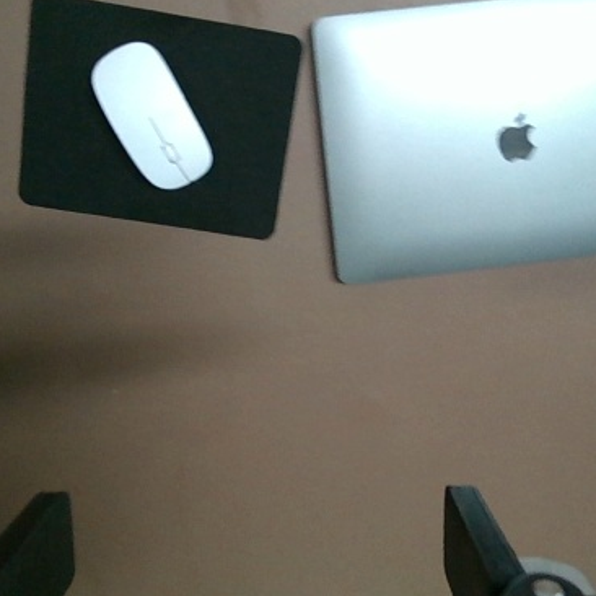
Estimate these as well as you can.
1. What is the current distance between the fingertips and the white mouse at (139, 95) in centimetres?
~37.5 cm.
2. The silver laptop at (500, 131), relative to the gripper: left side or right side?
Right.
3. Tell me the distance from the viewpoint to the silver laptop at (500, 131). I need it in centimetres.
~50.0 cm.
